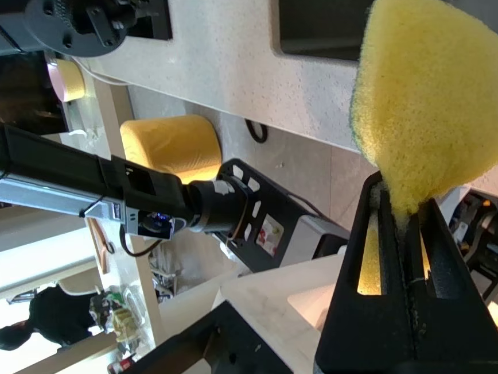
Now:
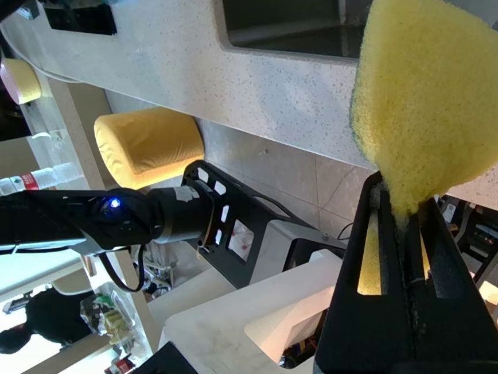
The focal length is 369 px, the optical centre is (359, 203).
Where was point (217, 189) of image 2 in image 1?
[251, 186]
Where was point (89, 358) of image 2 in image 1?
[88, 360]
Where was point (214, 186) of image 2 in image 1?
[248, 183]
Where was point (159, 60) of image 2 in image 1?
[211, 63]
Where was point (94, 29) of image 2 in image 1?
[150, 34]
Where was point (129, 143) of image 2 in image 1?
[152, 148]
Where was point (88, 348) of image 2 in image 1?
[87, 350]
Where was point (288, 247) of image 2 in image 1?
[318, 241]
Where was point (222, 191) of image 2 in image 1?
[255, 187]
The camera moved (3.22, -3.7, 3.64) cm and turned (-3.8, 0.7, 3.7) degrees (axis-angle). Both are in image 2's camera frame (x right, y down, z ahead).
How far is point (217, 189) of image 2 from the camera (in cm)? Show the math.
Same point in image 1: (251, 186)
Lens distortion: small
Without the rotation = (251, 186) rotated by (3.8, -0.7, -3.7) degrees = (244, 169)
Shift in x = 244 - 217 = 27 px
Pixels from centre = 244 - 359 = -115 px
Depth = (focal length * move right - pixels from centre * move ahead) / shift = (369 * 3.22 - (-115) * 3.64) / 27 = (1188.18 - (-418.6)) / 27 = 1606.78 / 27 = 59.5 cm
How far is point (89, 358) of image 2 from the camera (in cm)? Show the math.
Same point in image 1: (88, 360)
Lens distortion: small
Without the rotation = (88, 360) rotated by (3.8, -0.7, -3.7) degrees = (98, 350)
Shift in x = 98 - 89 = 9 px, too small to triangulate
Depth ≈ 312.8 cm
